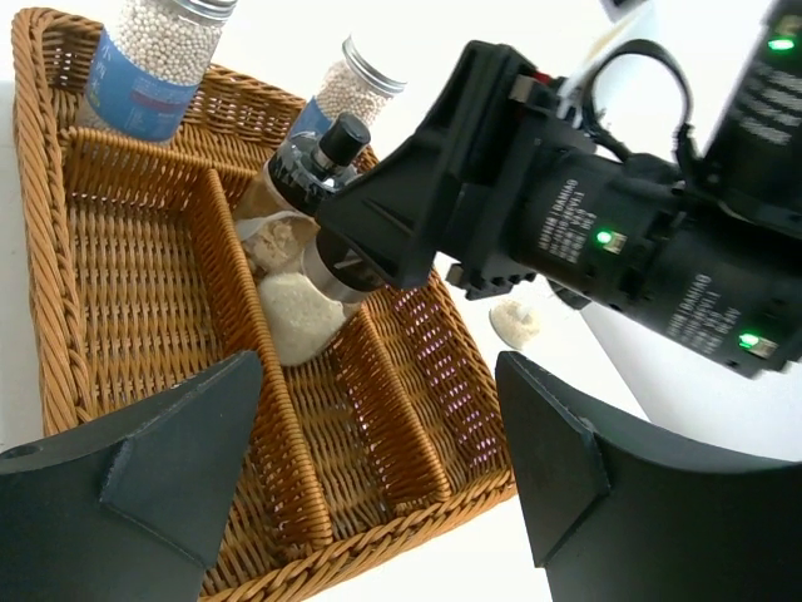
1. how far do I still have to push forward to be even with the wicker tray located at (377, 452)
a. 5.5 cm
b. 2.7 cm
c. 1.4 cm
a
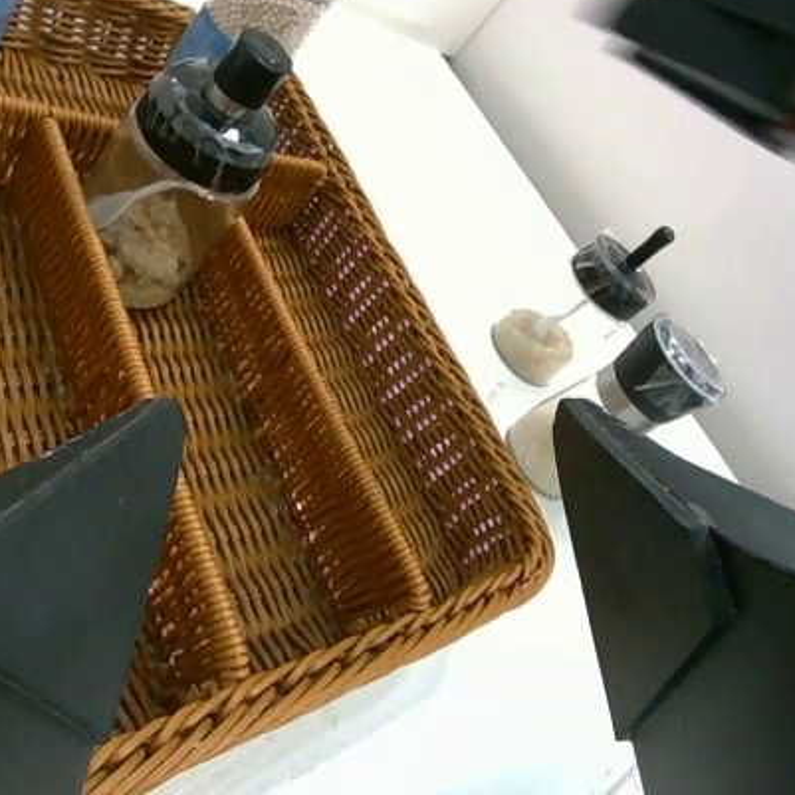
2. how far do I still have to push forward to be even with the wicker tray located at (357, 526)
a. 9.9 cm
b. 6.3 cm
b
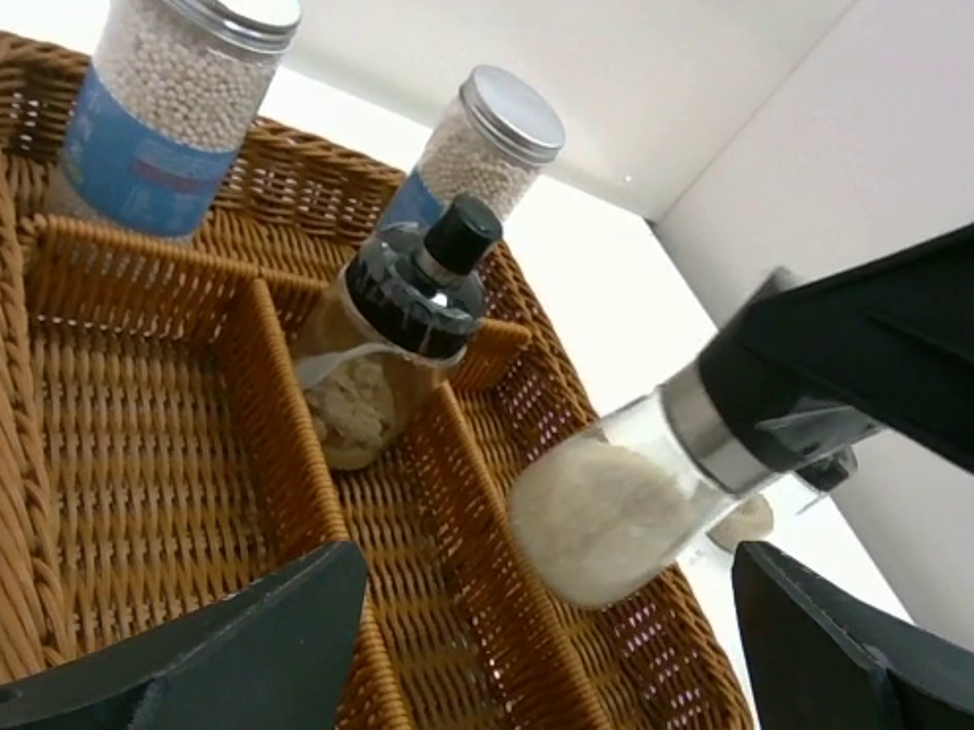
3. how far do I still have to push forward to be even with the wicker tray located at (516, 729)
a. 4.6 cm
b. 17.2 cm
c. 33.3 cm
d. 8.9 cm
a
